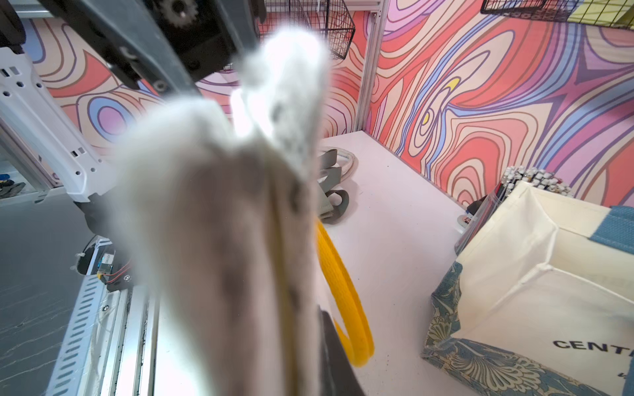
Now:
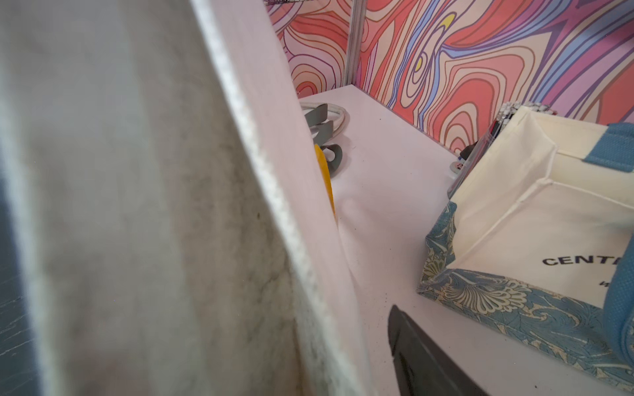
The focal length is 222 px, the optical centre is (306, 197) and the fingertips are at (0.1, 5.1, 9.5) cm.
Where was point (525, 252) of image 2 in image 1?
[533, 331]
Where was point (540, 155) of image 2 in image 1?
[541, 233]
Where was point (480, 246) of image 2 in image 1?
[484, 320]
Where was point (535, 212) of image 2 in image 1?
[539, 293]
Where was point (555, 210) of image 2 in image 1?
[559, 294]
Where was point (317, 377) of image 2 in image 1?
out of view
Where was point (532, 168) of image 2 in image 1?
[535, 245]
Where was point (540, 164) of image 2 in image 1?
[542, 242]
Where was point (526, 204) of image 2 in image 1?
[528, 286]
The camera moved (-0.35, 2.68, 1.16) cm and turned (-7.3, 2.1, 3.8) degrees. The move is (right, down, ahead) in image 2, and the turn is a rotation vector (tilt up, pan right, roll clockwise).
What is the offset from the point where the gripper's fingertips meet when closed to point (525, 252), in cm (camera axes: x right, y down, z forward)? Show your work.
Match in image 1: (533, 331)
Lens distortion: small, but non-square pixels can throw off triangulation
Depth by eye: about 23.4 cm
Right of the camera: about 23.1 cm
Down from the camera: about 5.4 cm
Offset = (right, down, depth) - fingertips = (23.1, 5.4, 23.4) - (0.1, 5.1, 9.5) = (23.0, 0.3, 13.9) cm
Between the fingers? no
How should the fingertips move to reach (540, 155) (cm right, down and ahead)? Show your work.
Match in image 1: (541, 233)
Lens distortion: small, but non-square pixels can throw off triangulation
Depth by eye: about 20.6 cm
Right of the camera: about 21.8 cm
Down from the camera: about -3.7 cm
Offset = (right, down, depth) - fingertips = (21.8, -3.7, 20.6) - (0.1, 5.1, 9.5) = (21.7, -8.8, 11.1) cm
Between the fingers? no
